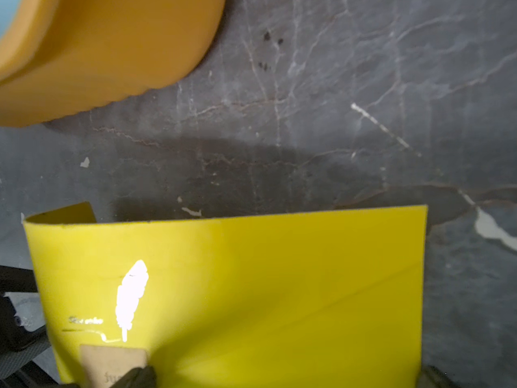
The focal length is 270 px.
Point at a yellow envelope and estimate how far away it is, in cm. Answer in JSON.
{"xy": [272, 315], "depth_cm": 9.3}
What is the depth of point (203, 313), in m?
0.09
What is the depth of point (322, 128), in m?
0.10
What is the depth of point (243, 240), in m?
0.09
